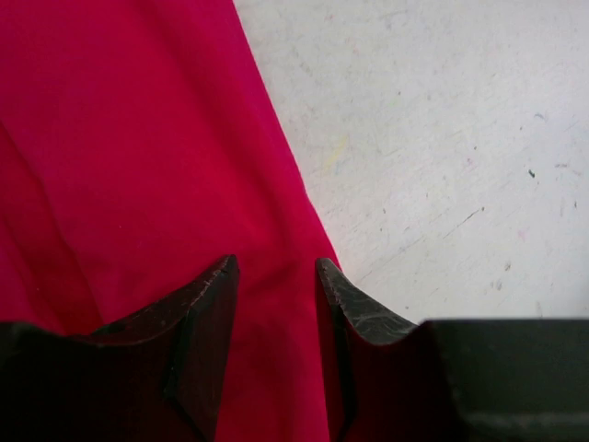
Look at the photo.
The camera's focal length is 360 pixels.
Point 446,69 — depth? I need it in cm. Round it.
approx. 23cm
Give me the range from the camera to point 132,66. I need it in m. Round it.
approx. 0.14m
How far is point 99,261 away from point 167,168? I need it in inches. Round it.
approx. 2in
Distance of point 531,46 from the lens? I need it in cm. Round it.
approx. 27cm
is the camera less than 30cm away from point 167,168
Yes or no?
yes
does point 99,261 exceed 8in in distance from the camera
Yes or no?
no
